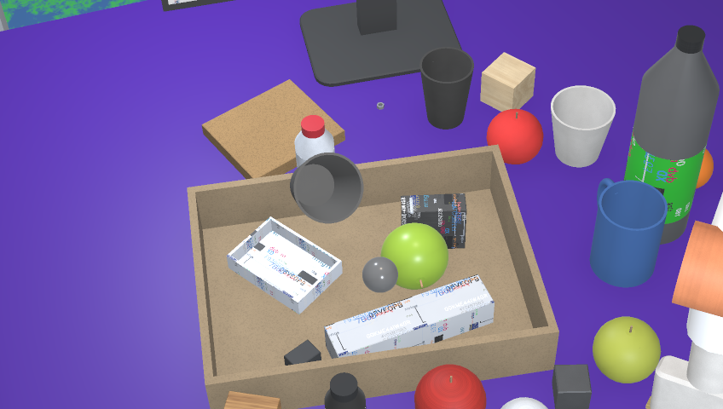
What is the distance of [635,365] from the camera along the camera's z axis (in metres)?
1.41

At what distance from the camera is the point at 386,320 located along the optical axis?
147.3cm

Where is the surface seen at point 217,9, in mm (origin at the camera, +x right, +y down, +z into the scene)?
(-220, -299, 1930)

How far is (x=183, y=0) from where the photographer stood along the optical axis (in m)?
1.74

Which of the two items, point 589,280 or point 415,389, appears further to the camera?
point 589,280

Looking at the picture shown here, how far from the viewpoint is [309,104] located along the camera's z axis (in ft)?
5.76

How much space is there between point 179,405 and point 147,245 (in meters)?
0.25

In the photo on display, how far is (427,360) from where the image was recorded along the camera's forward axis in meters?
1.42

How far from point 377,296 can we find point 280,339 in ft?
0.44

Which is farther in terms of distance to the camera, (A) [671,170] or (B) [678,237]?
(B) [678,237]

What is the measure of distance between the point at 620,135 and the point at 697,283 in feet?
2.12

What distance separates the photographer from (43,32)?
1.91 metres

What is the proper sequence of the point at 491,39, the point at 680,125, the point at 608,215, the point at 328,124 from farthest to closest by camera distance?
the point at 491,39 > the point at 328,124 > the point at 608,215 > the point at 680,125

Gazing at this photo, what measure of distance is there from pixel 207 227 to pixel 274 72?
1.009ft

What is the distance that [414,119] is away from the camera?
1.76 m

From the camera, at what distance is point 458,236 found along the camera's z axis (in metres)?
1.58

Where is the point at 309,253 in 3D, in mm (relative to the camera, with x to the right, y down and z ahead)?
(-66, 62, 1594)
